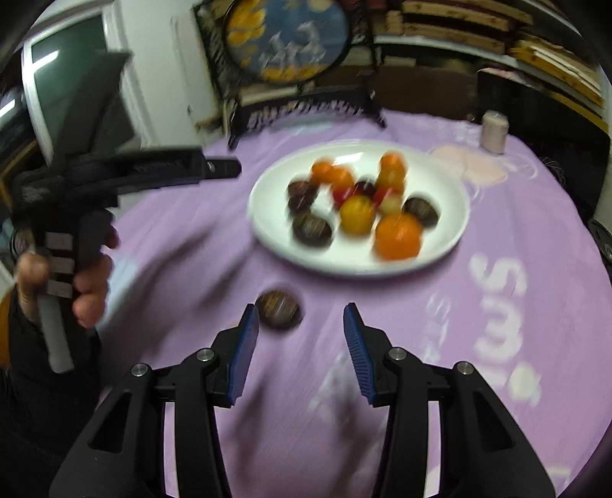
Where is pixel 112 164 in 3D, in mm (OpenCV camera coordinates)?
(-99, -44, 86)

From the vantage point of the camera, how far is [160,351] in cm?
17.5

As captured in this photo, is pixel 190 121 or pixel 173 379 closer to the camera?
pixel 173 379

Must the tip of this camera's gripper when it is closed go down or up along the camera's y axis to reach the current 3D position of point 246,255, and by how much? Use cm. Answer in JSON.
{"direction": "up", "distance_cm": 3.0}

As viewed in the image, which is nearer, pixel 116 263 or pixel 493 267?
pixel 493 267

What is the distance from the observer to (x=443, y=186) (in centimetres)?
25.0

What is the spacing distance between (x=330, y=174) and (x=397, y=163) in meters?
0.089

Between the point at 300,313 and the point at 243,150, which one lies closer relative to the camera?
the point at 300,313

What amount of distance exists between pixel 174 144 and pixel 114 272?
48.92 inches

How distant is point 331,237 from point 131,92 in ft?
4.745

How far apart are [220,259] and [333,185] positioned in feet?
0.508

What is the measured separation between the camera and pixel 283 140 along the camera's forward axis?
493mm

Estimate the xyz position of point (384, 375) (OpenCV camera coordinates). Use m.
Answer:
(0.028, 0.043, 0.069)

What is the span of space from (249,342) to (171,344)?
135mm

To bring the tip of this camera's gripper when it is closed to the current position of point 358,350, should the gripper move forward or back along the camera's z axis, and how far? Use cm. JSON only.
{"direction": "back", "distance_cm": 4.2}

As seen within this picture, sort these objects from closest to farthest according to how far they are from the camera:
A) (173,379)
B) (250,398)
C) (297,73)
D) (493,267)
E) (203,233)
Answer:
1. (173,379)
2. (250,398)
3. (493,267)
4. (203,233)
5. (297,73)

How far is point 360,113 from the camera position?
1.745 feet

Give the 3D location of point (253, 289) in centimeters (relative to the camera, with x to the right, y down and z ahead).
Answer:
(-4.7, 3.7, 21.7)

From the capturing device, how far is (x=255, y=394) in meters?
0.146

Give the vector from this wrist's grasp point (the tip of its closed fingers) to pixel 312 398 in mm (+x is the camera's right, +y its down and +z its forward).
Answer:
(6, 67, 11)

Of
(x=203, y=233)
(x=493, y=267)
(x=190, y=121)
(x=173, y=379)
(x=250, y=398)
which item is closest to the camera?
(x=173, y=379)

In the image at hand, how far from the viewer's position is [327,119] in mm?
548

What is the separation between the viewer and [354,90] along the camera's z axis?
483 mm

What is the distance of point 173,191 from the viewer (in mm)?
404

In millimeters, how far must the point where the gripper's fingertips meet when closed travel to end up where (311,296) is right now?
73

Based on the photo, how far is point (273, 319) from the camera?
17.0 cm

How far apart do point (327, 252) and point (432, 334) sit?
12.2cm
